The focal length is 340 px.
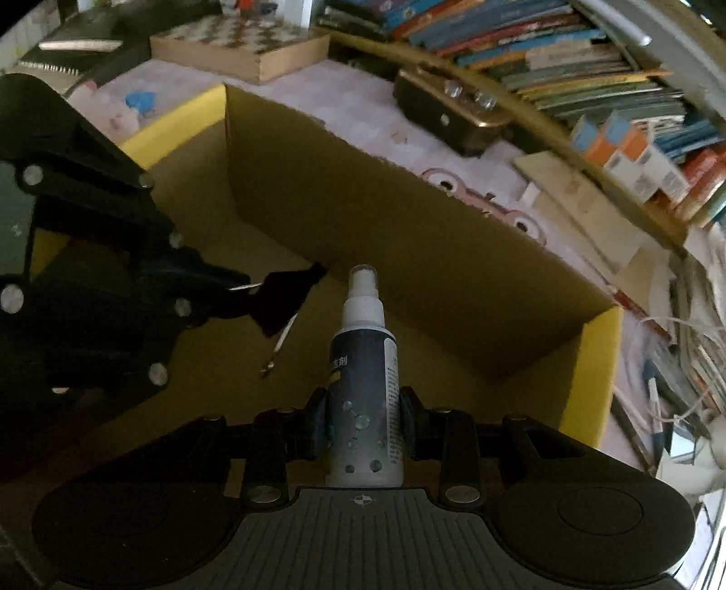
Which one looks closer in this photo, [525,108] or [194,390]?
[194,390]

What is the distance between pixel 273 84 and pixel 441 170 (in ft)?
0.797

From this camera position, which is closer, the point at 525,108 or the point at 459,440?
the point at 459,440

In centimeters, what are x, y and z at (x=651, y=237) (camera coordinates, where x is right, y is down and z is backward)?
(41.9, -11.1, -35.4)

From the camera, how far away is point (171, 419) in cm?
17.4

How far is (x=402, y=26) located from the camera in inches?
15.07

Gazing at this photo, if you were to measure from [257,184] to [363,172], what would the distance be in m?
0.084

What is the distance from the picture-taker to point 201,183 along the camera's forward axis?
7.10 inches

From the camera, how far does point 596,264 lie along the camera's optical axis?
30.4cm

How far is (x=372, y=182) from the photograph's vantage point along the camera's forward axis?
149 mm

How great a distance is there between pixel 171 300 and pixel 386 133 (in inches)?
12.37

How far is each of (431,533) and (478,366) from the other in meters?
0.181

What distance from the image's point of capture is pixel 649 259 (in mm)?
332

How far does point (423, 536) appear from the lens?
0.047m

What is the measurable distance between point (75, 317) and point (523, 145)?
48.6cm

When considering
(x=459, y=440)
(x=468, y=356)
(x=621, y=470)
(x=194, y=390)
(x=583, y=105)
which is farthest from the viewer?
(x=583, y=105)

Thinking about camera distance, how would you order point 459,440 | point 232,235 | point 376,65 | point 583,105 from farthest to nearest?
point 376,65 > point 583,105 > point 232,235 > point 459,440

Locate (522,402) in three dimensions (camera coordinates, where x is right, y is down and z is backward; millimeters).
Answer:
(84, 48, -164)

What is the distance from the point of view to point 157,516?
4.2cm

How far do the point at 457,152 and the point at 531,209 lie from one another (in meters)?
0.104

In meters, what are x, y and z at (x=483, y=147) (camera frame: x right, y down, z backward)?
(0.133, -0.187, -0.332)

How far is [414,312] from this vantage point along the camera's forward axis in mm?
212

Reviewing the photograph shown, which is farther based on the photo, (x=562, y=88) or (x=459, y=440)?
(x=562, y=88)
